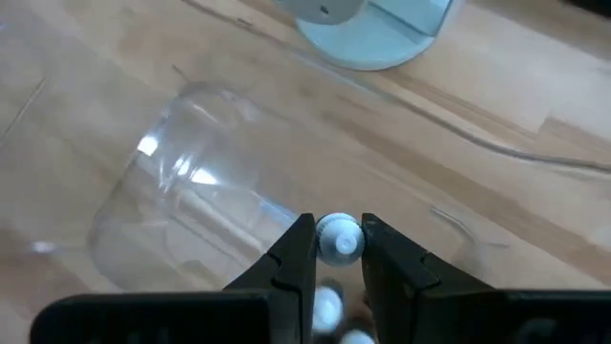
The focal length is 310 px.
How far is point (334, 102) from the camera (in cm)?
20.3
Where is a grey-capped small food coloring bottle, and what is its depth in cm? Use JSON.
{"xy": [338, 227], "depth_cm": 9.7}
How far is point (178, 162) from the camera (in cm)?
21.3
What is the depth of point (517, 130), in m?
0.182
